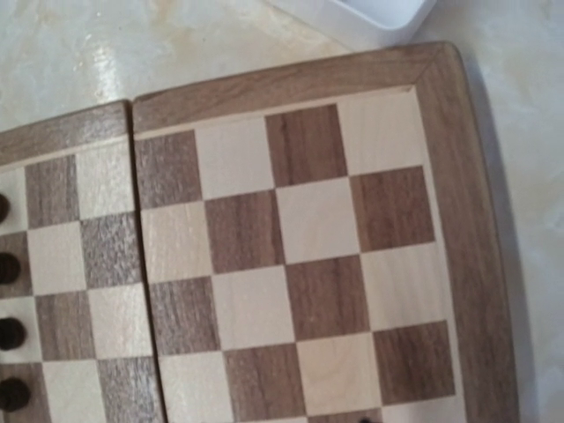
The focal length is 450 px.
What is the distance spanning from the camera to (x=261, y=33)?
0.214 m

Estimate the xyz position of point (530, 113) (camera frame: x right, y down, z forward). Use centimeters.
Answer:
(11.9, -4.6, 19.2)

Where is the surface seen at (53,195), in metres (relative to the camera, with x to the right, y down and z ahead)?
(-0.103, -0.008, 0.193)

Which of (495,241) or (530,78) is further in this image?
(530,78)

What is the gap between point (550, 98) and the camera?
0.629ft

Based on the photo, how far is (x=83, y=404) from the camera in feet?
0.597

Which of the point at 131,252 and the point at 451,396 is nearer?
the point at 451,396

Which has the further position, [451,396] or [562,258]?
[562,258]

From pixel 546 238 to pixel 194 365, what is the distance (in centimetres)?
16.5

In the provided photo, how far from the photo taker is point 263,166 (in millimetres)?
181

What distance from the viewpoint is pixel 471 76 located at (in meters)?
0.198

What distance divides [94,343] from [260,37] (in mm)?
163

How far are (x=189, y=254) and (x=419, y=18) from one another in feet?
0.443

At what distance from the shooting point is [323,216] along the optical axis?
0.176 metres

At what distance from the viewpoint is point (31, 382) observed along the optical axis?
0.187 m

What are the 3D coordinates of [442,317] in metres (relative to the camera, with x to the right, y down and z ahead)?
(0.064, 0.041, 0.166)

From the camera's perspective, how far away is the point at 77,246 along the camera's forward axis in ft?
0.620

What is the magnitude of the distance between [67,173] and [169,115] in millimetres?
55

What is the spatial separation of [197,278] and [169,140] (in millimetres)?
59

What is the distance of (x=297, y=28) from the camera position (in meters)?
0.211
